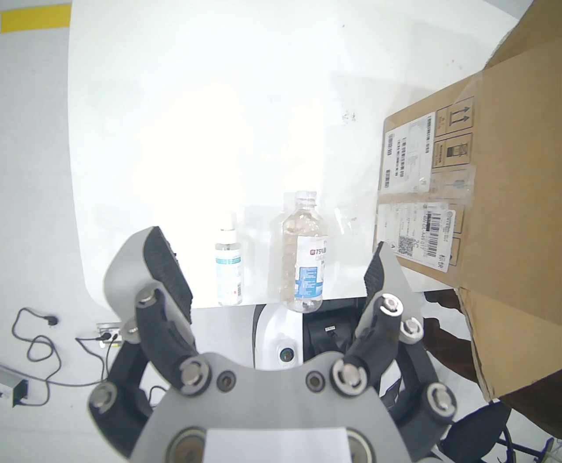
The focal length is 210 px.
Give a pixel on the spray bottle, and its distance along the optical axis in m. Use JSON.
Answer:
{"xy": [228, 263], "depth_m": 0.301}

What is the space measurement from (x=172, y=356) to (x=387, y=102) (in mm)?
437

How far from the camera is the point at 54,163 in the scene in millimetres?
755

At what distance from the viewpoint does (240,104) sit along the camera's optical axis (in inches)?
11.84

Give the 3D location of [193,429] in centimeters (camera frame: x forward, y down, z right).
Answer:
(4.9, 4.9, -2.0)

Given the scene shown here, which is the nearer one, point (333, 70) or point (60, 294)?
point (333, 70)

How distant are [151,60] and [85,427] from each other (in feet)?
5.24

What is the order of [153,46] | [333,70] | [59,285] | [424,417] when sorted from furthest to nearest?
1. [59,285]
2. [333,70]
3. [153,46]
4. [424,417]

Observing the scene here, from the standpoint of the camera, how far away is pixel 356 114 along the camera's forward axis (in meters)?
0.33

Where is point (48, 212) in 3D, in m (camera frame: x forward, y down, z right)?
(0.777, -0.082, -0.901)

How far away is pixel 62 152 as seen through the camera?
0.76m

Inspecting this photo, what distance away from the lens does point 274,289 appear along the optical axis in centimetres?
36.0

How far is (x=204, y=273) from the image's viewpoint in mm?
334

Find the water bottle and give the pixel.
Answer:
[302,259]

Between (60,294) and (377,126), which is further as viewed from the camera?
(60,294)

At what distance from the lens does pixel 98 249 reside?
29.9 cm

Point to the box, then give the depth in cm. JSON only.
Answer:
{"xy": [460, 184], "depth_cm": 22.5}

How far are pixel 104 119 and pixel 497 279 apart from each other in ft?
1.64

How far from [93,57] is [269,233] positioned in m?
0.35

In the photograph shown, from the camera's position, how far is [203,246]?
326 mm
